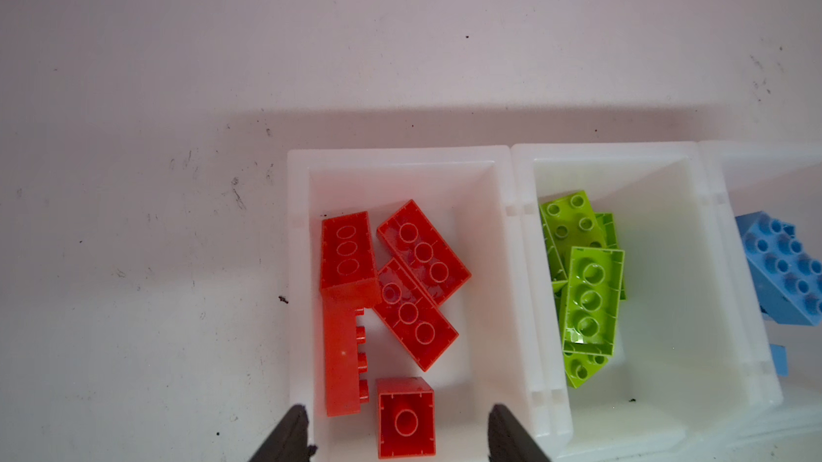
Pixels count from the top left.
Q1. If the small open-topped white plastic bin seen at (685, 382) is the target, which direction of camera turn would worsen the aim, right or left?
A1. left

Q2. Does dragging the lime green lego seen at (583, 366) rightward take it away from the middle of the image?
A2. yes

